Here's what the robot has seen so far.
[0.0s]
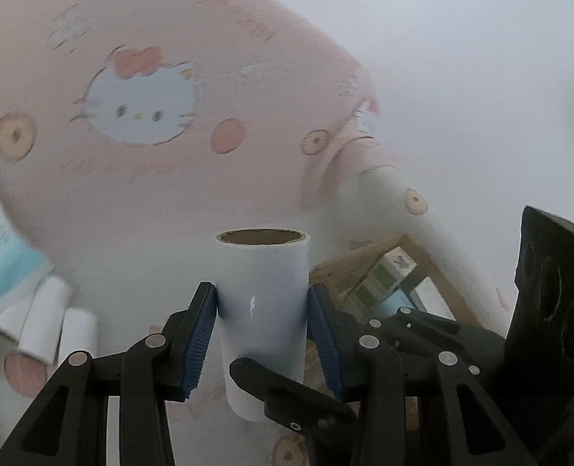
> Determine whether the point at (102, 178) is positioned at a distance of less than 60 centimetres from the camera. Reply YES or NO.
YES.
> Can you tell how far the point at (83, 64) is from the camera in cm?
22.2
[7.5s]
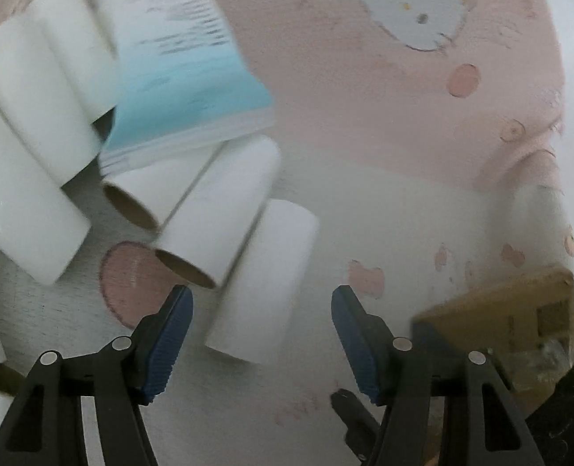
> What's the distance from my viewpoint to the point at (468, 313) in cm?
22.5
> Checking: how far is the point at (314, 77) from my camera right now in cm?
25.8
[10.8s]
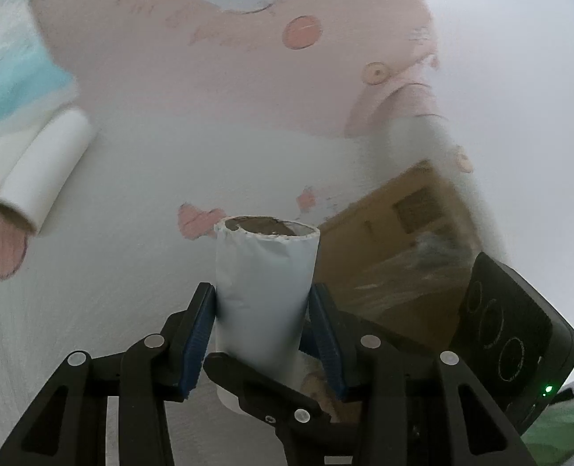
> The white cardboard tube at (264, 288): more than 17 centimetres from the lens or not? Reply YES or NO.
NO.
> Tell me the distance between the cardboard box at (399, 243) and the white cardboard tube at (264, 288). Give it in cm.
15.0
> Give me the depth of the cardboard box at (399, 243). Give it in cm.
21.5
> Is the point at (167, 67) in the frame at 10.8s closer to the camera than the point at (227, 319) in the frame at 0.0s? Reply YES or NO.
NO.
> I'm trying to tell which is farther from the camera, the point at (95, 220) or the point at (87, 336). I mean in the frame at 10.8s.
point at (95, 220)
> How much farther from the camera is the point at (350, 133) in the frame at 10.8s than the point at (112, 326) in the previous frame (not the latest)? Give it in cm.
43.7
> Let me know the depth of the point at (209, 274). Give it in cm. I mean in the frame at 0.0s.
42.0
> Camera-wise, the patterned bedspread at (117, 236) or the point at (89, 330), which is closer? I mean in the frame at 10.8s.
point at (89, 330)
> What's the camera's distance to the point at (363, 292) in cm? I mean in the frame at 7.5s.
25.2
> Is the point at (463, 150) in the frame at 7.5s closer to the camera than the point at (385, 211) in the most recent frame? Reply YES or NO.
NO.
